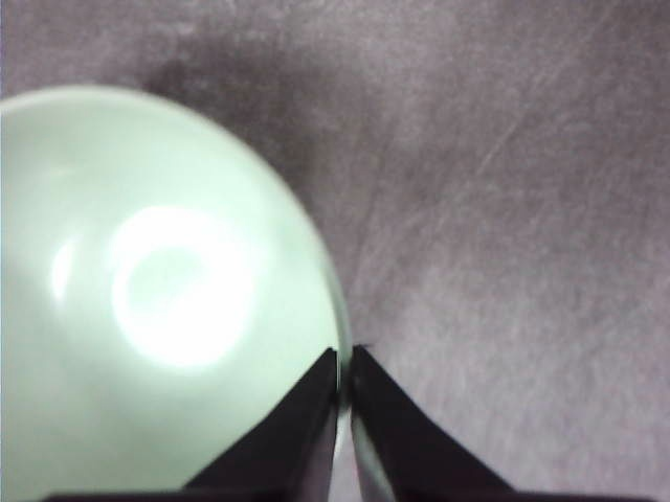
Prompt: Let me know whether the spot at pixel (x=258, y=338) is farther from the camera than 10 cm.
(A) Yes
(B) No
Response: A

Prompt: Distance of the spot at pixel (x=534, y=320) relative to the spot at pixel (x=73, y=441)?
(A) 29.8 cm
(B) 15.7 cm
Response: B

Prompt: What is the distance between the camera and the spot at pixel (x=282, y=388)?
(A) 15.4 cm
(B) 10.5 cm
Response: A

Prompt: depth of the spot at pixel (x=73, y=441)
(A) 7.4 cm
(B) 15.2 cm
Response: B

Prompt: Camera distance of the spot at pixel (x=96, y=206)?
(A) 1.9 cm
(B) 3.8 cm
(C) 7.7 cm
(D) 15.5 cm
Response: D

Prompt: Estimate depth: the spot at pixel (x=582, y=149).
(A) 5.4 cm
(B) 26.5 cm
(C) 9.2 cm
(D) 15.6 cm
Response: D

